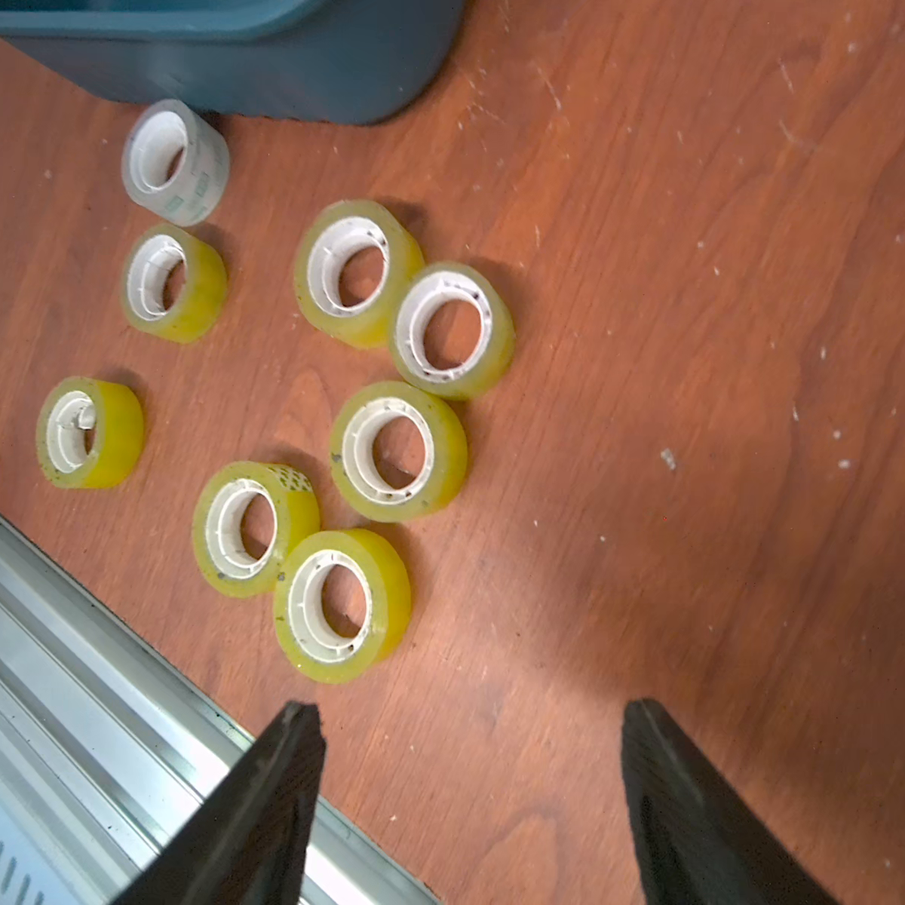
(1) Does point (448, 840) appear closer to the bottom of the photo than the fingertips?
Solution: yes
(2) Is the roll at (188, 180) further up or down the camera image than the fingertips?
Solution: up
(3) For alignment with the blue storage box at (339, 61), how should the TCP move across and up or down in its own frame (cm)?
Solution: 4.9 centimeters to the left, 12.0 centimeters up
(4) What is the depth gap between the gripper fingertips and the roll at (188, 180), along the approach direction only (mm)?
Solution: approximately 183 millimeters
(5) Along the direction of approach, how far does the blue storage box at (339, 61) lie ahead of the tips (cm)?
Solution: approximately 14.4 centimeters
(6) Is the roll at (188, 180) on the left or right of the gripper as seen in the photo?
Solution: left
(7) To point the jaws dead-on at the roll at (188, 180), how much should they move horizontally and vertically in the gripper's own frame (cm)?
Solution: 12.9 centimeters to the left, 8.6 centimeters up
